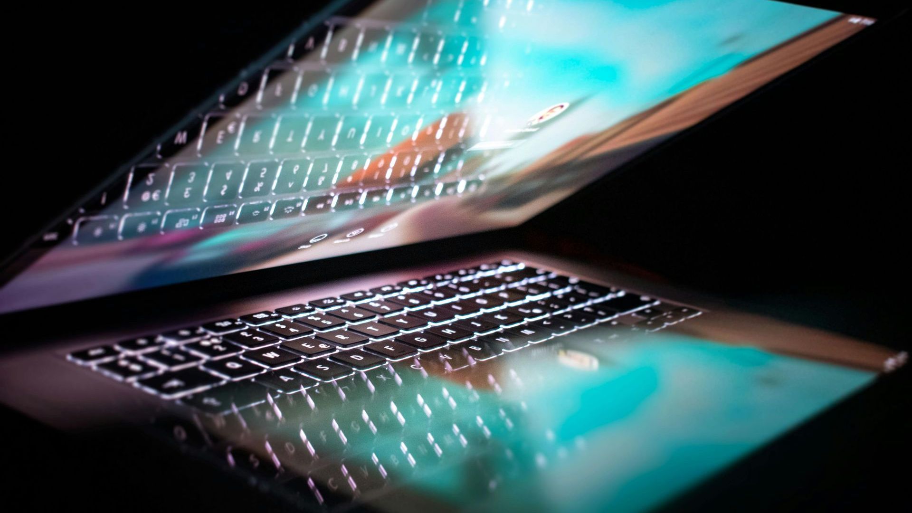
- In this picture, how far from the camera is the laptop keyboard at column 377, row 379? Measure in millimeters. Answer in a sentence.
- The camera is separated from the laptop keyboard at column 377, row 379 by 496 mm.
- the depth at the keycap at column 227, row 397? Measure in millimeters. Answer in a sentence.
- Seen from the camera, the keycap at column 227, row 397 lies at a depth of 463 mm.
